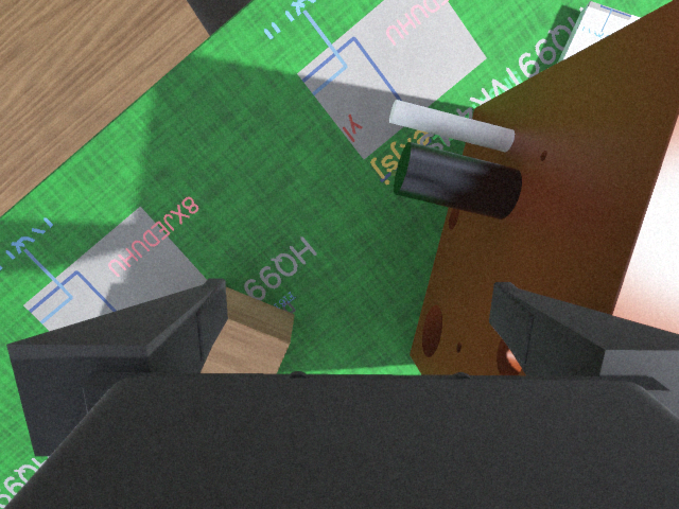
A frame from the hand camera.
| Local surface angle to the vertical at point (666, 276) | 90 deg |
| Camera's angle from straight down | 9 deg |
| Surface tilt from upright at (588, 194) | 0 deg |
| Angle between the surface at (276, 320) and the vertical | 0 deg |
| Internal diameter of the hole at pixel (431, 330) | 1.5 inches |
